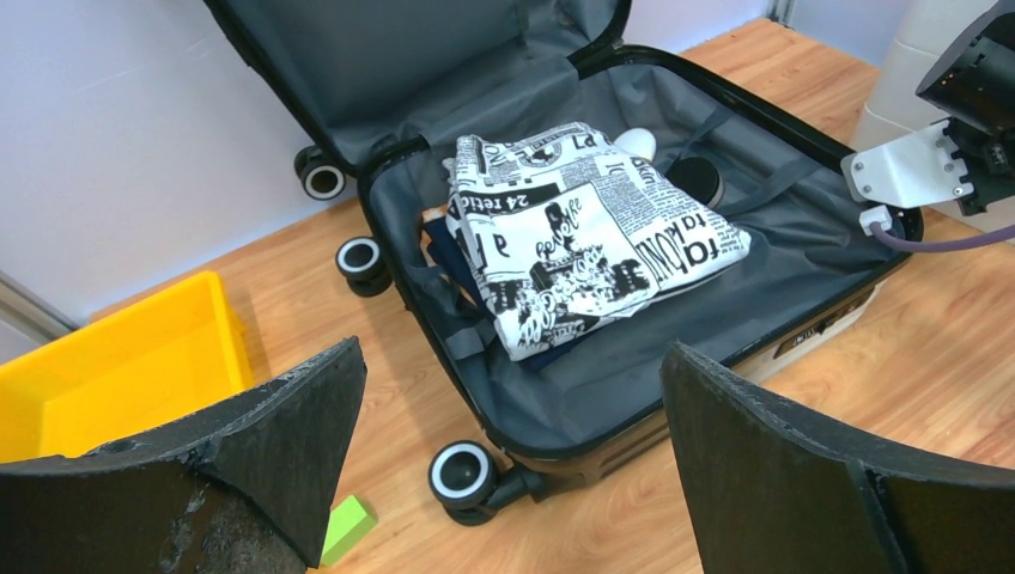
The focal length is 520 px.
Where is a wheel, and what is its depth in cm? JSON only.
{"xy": [463, 466], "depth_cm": 41.3}
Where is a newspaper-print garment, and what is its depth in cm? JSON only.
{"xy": [587, 239], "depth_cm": 47.5}
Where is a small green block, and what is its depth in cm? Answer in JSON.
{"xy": [350, 523], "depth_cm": 42.0}
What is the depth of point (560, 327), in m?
0.423
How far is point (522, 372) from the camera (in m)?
0.463
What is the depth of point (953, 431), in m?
0.420
